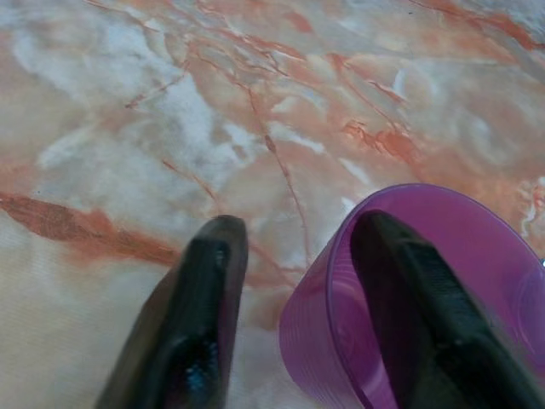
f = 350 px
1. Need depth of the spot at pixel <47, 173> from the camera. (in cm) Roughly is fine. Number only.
16
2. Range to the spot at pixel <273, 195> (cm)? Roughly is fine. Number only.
19
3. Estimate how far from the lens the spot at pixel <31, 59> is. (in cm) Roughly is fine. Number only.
19
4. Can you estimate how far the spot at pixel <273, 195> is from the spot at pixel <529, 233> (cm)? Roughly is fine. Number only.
19
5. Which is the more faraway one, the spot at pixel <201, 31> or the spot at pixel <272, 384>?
spot at pixel <201, 31>
